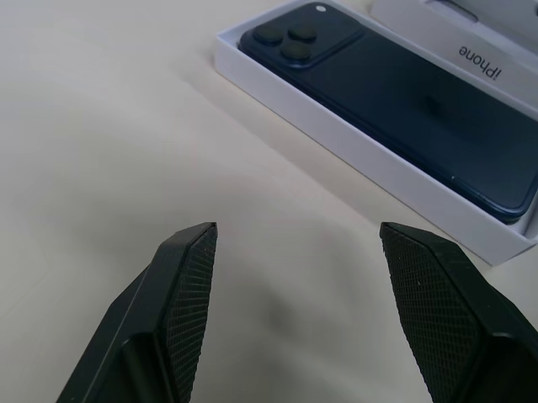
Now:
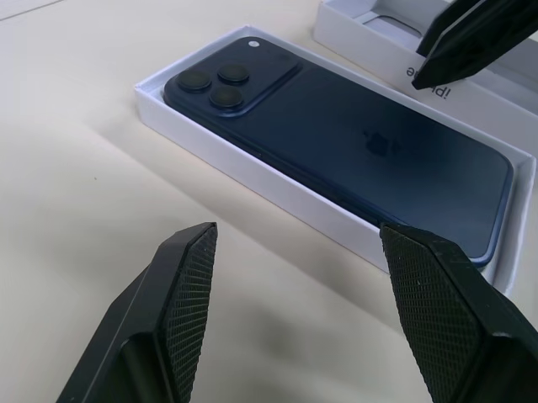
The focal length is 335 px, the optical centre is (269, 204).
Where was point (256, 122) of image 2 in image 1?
[321, 75]
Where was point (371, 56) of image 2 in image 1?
[428, 33]
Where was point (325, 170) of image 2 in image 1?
[380, 121]
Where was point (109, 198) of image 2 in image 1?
[189, 126]
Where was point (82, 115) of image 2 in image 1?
[165, 57]
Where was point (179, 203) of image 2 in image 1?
[248, 137]
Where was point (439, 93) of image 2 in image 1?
[489, 74]
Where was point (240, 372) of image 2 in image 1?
[295, 269]
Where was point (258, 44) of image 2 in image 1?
[324, 9]
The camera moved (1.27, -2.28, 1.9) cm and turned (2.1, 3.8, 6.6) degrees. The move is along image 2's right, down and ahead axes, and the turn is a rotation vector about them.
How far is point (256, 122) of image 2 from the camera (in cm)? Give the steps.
Same point in image 1: (321, 75)
Lens distortion: small
With the camera's turn undone = (321, 75) rotated by (-2.1, -3.8, -6.6) degrees = (284, 86)
Disparity in y = 86 − 122 = -36 px
Pixels from centre = 86 − 204 = -118 px
Depth = (focal length × move down − pixels from centre × move ahead) / disparity = (335 × (-2.28) − (-118) × 1.9) / (-36) = (-763.8 − (-224.2)) / (-36) = -539.6 / (-36) = 15.0 cm
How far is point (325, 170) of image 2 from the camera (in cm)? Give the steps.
Same point in image 1: (380, 121)
Lens distortion: small
With the camera's turn undone = (380, 121) rotated by (-2.1, -3.8, -6.6) degrees = (346, 125)
Disparity in y = 125 − 170 = -45 px
Pixels from centre = 125 − 204 = -79 px
Depth = (focal length × move down − pixels from centre × move ahead) / disparity = (335 × (-2.28) − (-79) × 1.9) / (-45) = (-763.8 − (-150.1)) / (-45) = -613.7 / (-45) = 13.6 cm
